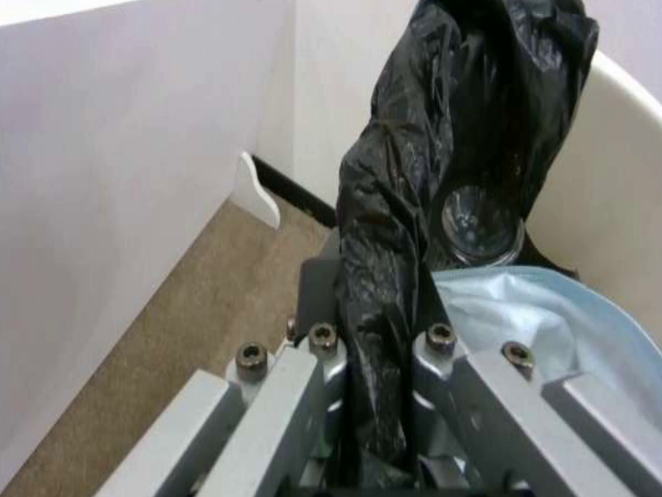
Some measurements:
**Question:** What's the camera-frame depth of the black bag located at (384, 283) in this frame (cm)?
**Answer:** 9.5 centimetres

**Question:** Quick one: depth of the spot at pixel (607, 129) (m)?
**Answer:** 0.189 metres

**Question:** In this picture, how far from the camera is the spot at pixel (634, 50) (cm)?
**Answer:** 70.2 centimetres

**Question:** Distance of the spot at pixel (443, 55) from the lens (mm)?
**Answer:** 123 millimetres

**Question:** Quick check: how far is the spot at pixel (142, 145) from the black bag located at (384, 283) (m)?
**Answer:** 0.423 metres

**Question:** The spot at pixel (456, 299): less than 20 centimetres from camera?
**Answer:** Yes

